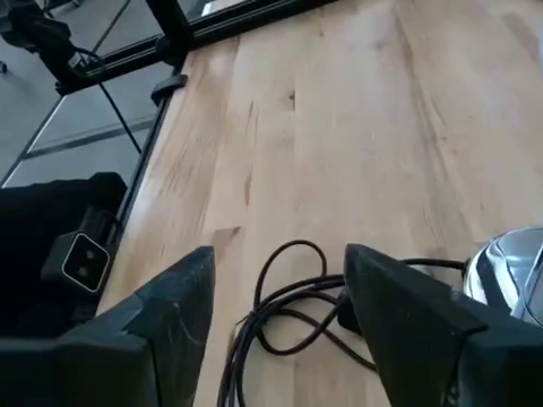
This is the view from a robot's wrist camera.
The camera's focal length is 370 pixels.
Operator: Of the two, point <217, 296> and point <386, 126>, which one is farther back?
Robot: Point <386, 126>.
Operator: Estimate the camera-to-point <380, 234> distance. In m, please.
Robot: About 0.285 m.
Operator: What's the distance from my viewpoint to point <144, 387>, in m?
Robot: About 0.053 m.
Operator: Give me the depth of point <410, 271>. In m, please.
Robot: About 0.087 m.
